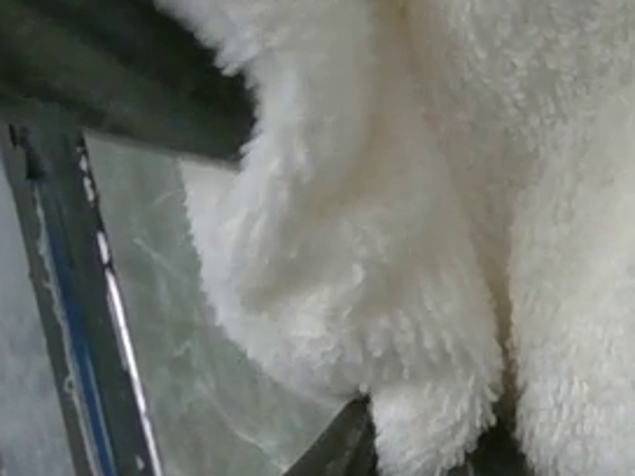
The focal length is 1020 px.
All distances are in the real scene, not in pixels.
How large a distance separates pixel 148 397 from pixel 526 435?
238 mm

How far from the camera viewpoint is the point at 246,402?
25.3 cm

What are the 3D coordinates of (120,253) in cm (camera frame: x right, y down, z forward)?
(-6.3, 0.5, 34.3)

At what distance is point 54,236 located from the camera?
41.1 cm

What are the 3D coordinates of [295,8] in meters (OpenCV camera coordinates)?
(-0.002, -0.028, 0.128)

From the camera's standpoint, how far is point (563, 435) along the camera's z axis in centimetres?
10.2

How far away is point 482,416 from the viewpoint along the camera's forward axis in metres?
0.117

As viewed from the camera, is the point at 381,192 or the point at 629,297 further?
the point at 381,192

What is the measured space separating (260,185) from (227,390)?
5.83 inches

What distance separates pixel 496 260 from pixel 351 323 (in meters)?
0.020

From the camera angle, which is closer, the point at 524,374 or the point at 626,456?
the point at 626,456

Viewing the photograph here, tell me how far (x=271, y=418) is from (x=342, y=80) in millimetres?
127

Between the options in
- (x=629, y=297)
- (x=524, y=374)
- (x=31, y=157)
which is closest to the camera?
(x=629, y=297)

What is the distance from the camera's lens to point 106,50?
12.1 cm

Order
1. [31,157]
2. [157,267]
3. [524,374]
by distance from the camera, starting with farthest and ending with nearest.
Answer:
1. [31,157]
2. [157,267]
3. [524,374]

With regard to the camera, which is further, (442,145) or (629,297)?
(442,145)

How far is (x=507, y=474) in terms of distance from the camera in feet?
0.338

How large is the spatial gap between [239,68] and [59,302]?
0.303 meters

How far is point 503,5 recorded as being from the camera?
0.115 meters

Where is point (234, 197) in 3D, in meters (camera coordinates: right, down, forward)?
(-0.010, -0.005, 0.131)

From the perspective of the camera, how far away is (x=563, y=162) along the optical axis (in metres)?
0.111

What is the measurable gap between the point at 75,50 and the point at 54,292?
31.6cm

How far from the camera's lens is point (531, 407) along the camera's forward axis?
11.0 cm
